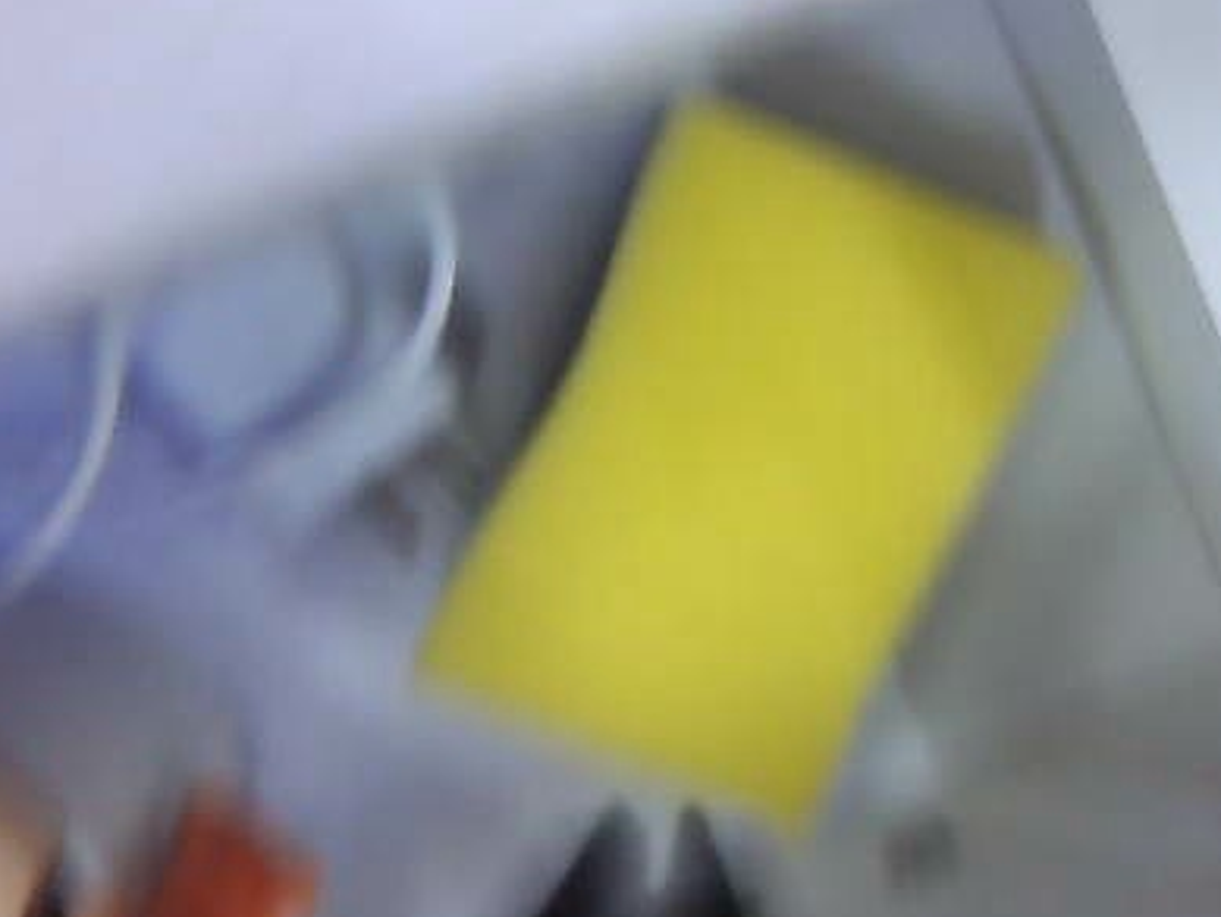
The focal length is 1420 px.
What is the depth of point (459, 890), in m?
0.230
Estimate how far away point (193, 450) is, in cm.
22.0
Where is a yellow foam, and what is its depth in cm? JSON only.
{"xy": [714, 541], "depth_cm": 21.3}
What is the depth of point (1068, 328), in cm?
24.7
